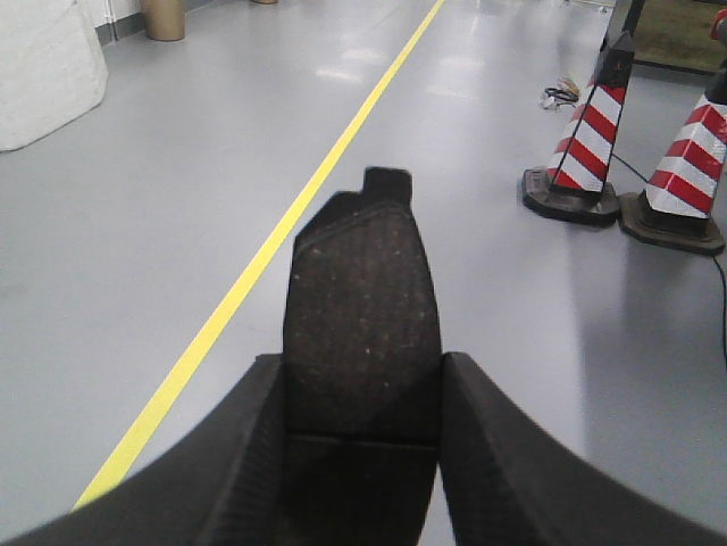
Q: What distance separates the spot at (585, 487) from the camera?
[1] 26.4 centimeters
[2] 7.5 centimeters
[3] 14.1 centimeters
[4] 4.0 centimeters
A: 2
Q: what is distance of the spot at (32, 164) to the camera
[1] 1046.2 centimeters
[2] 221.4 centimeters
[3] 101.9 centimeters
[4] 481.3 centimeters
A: 2
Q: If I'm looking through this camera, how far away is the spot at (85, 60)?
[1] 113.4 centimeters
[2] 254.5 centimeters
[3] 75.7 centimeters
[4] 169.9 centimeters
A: 2
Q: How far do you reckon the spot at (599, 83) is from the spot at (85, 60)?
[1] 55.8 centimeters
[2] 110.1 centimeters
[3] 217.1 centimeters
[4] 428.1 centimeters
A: 3
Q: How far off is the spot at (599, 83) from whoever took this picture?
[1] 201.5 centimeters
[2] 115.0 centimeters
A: 1
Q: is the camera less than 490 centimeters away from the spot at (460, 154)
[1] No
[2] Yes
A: 2
